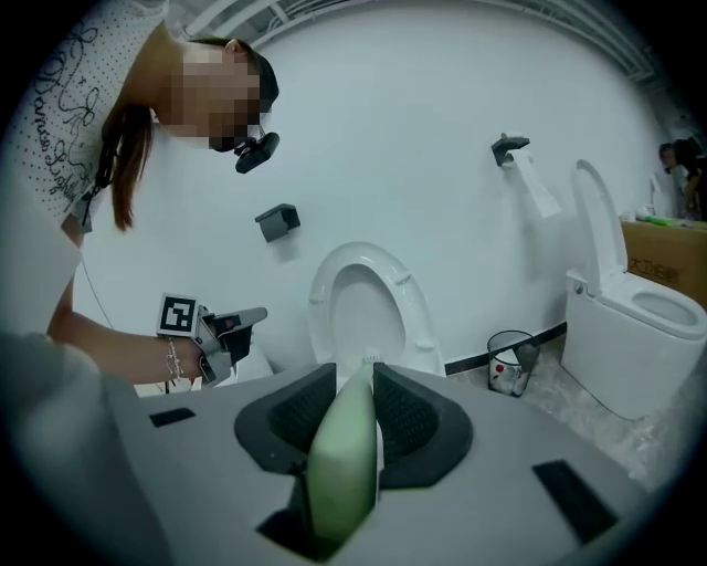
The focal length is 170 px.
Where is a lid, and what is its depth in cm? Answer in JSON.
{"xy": [362, 303], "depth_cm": 49.9}
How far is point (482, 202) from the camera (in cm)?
57.8
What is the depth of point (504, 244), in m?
0.598
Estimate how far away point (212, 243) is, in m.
0.879
